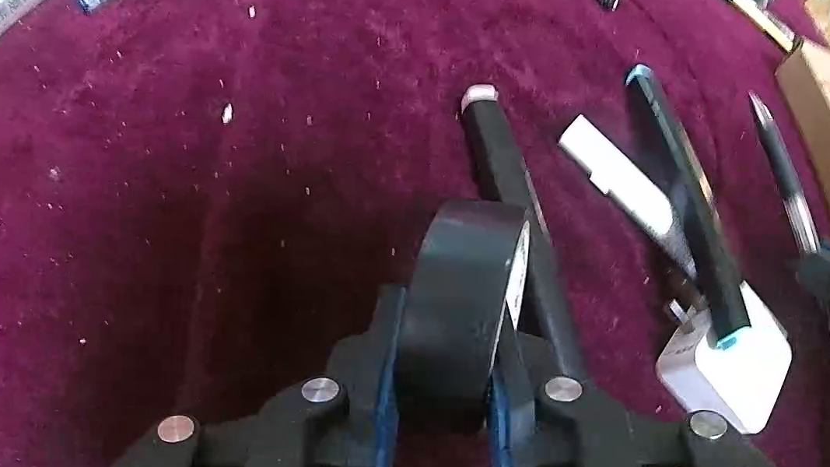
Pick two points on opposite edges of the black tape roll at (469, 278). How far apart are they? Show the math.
Actual size ≈ 1.9 cm
Edge pixels: (407, 299), (503, 323)
Size in pixels = √((503 − 407)² + (323 − 299)²) = 99 px
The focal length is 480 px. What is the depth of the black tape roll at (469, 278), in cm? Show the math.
Distance from the camera = focal length × actual size / size in pixels = 480 × 1.9 / 99 = 9.2 cm
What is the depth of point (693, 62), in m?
0.269
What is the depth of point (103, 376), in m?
0.104
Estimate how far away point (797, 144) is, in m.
0.274
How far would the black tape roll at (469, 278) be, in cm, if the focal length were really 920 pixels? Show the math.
Distance from the camera = focal length × actual size / size in pixels = 920 × 1.9 / 99 = 17.7 cm
